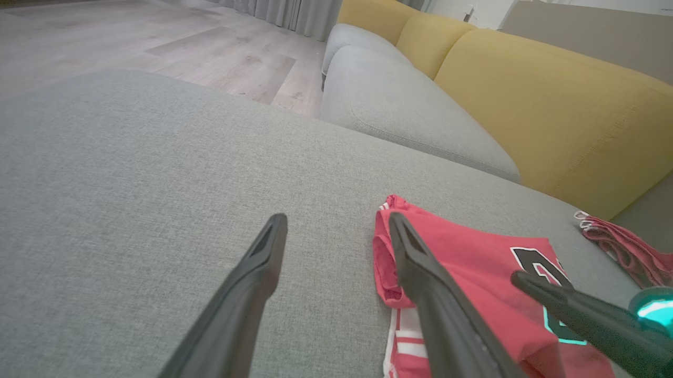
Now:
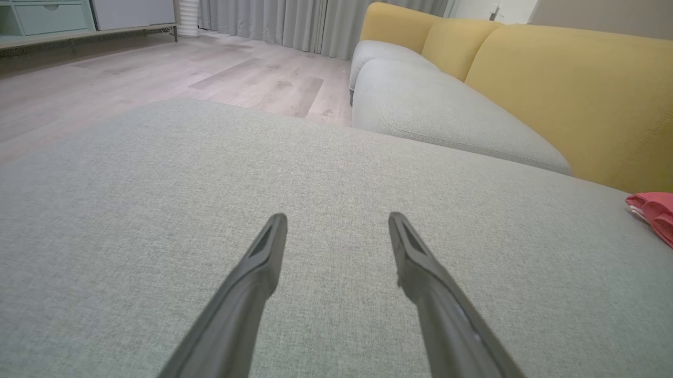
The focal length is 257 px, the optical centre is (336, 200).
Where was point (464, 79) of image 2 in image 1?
[433, 77]
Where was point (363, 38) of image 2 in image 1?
[340, 20]
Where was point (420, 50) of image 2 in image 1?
[395, 42]
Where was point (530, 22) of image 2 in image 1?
[500, 28]
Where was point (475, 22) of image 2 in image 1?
[450, 21]
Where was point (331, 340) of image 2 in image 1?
[274, 350]
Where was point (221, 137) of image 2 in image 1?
[172, 121]
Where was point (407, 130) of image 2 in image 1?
[373, 126]
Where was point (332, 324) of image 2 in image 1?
[276, 333]
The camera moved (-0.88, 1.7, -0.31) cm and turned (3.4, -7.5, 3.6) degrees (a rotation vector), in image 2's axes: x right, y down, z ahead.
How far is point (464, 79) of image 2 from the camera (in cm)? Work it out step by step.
Match in image 1: (433, 77)
Lens distortion: small
Without the rotation = (433, 77) rotated by (-3.4, 7.5, -3.6) degrees = (462, 82)
Parallax in y = 82 − 79 = 3 px, too small to triangulate
Depth ≈ 155.1 cm
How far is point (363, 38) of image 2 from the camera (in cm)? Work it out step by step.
Match in image 1: (340, 20)
Lens distortion: small
Without the rotation = (340, 20) rotated by (-3.4, 7.5, -3.6) degrees = (363, 40)
Parallax in y = 40 − 38 = 2 px, too small to triangulate
Depth ≈ 257.4 cm
